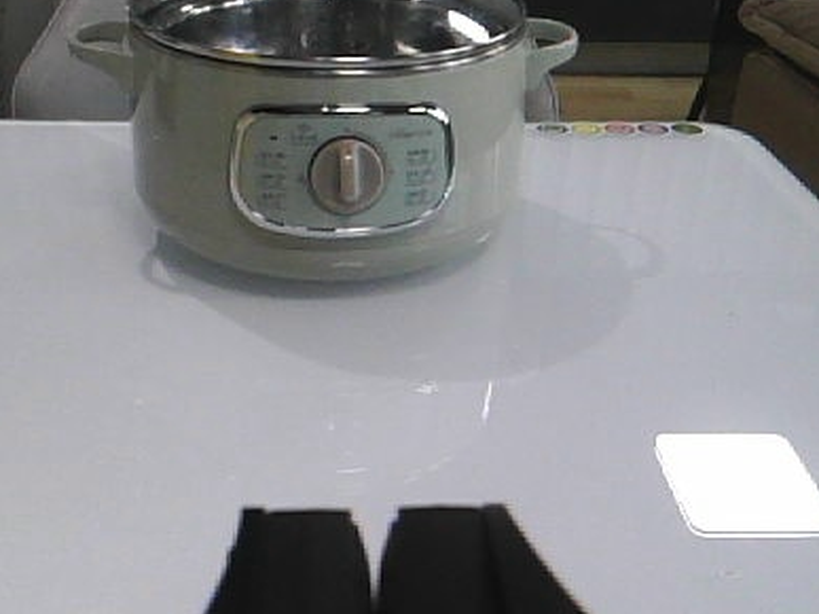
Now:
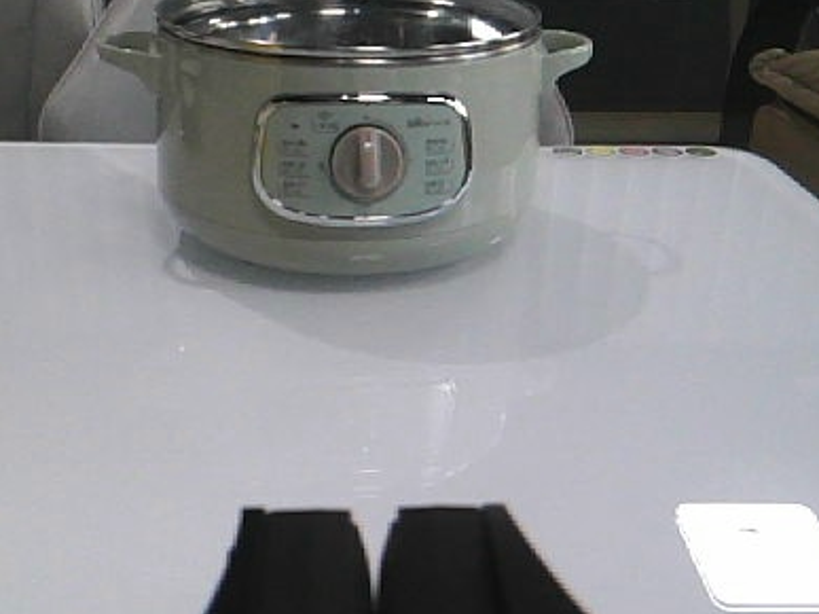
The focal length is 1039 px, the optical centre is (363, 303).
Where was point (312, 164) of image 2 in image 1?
[291, 176]
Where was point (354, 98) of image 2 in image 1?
[334, 110]
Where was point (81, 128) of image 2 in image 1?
[58, 95]
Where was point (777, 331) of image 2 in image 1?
[759, 339]
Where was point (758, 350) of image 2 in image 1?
[740, 362]
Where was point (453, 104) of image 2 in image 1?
[436, 114]
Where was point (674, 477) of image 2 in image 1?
[653, 511]
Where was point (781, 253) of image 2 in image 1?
[766, 247]
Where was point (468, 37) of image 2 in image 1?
[452, 39]
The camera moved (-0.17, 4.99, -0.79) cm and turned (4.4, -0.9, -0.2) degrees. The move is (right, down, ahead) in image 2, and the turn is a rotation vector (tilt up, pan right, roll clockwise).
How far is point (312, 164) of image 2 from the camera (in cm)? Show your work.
Same point in image 1: (291, 176)
Lens distortion: small
With the camera's turn undone = (291, 176) rotated by (-4.4, 0.9, 0.2) degrees = (308, 256)
Shift in y = 256 - 164 = 92 px
Pixels from centre = 256 - 303 = -47 px
Depth = (focal length * move down - pixels from centre * move ahead) / shift = (1039 * 4.99 - (-47) * (-0.79)) / 92 = (5184.61 - 37.13) / 92 = 5147.48 / 92 = 56.0 cm
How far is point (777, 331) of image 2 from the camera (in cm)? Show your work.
Same point in image 1: (759, 339)
Lens distortion: small
With the camera's turn undone = (759, 339) rotated by (-4.4, 0.9, 0.2) degrees = (780, 421)
Shift in y = 421 - 331 = 90 px
Pixels from centre = 421 - 303 = 118 px
Depth = (focal length * move down - pixels from centre * move ahead) / shift = (1039 * 4.99 - 118 * (-0.79)) / 90 = (5184.61 - (-93.22)) / 90 = 5277.83 / 90 = 58.6 cm
